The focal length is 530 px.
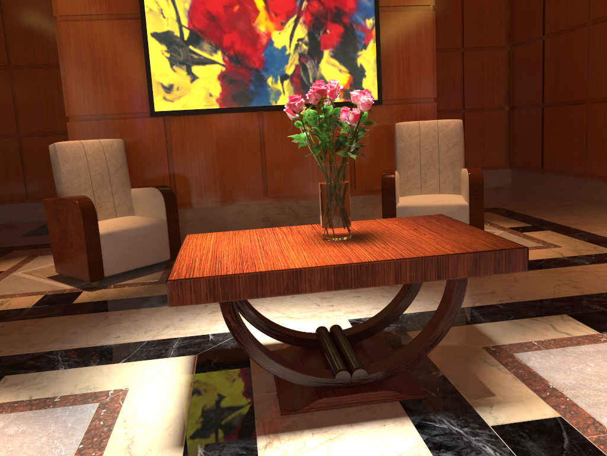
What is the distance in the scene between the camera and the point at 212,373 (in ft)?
7.01

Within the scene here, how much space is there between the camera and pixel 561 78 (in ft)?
19.7

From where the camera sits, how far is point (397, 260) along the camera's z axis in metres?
1.66

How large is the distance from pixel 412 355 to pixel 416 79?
3351mm

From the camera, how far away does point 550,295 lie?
2823 millimetres

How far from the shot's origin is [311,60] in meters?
4.50

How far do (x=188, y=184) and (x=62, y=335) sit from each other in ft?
6.90

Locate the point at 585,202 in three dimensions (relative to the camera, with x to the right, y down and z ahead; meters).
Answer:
(3.05, -0.05, 5.68)

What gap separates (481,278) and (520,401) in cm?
147

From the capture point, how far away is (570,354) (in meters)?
2.12

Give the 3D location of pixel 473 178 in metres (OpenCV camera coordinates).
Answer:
(1.24, -0.21, 3.81)

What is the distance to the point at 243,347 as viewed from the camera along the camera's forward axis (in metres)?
1.78

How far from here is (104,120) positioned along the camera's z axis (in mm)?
4402

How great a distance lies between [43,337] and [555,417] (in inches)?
91.1

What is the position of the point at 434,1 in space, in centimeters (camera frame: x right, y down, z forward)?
(116, -183, 468)

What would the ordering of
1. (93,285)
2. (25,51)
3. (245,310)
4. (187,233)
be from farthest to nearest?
1. (25,51)
2. (187,233)
3. (93,285)
4. (245,310)

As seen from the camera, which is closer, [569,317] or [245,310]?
[245,310]

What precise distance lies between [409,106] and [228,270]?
11.5 ft

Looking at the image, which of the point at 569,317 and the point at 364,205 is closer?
the point at 569,317

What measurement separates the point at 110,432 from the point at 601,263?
3.04 meters

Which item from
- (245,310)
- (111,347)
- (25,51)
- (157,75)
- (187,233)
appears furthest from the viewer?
(25,51)

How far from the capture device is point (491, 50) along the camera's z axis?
7.04 m

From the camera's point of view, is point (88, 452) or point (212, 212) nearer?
point (88, 452)
